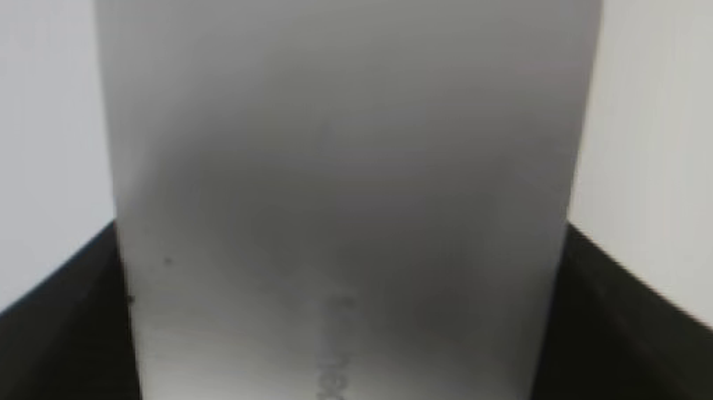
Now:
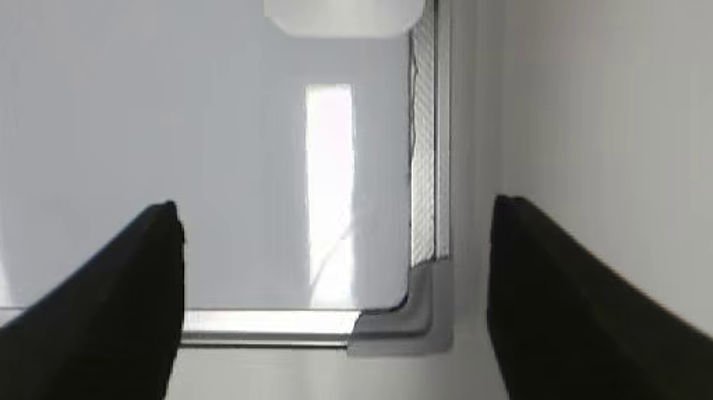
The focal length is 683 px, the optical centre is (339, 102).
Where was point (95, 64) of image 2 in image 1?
[39, 187]
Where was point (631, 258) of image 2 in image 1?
hidden
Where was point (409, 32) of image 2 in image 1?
hidden
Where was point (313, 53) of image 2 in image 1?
hidden
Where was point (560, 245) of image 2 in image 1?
on the gripper
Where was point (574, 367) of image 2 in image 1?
on the gripper
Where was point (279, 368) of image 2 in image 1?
out of view
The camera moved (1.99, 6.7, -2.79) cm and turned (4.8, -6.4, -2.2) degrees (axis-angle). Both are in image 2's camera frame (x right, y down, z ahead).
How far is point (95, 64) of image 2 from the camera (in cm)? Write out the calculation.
Match in image 1: (39, 187)
Lens distortion: small
Corrected for the turn = (39, 187) rotated by (-4.8, 6.4, 2.2) degrees = (119, 231)
Parallax in y = 231 - 64 = 167 px
Pixels from centre = 231 - 102 = 129 px
Depth = (focal length * move down - pixels from centre * move ahead) / parallax = (683 * 6.7 - 129 * (-2.79)) / 167 = (4576.1 - (-359.91)) / 167 = 4936.01 / 167 = 29.6 cm
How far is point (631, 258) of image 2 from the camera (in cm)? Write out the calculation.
Match in image 1: hidden, so can't triangulate
Depth by eye ~ 30.6 cm
